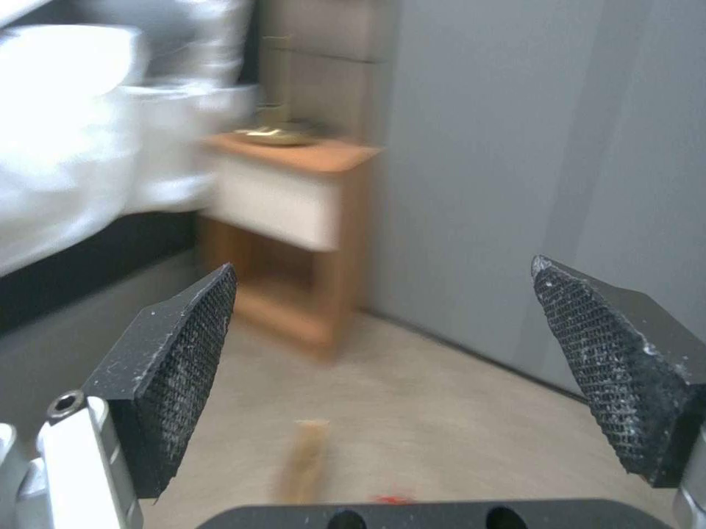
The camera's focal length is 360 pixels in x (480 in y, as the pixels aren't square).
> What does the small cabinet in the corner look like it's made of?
Wood or wood-look board
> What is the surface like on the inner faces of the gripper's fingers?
They have a rough, crosshatched texture with some pale, worn specks.
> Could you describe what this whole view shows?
Two dark gripper fingers are held open in front of a blurry room corner. Behind them are a small cabinet with a brass-coloured object on top, a grey wall and something pale and shiny on the left. A tan object and a bit of red lie low in the view, over a beige floor.
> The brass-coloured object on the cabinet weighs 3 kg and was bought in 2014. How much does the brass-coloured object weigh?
3 kg
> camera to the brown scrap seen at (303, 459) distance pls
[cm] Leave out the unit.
74.0
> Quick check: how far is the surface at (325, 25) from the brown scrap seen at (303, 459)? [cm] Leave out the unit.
78.9
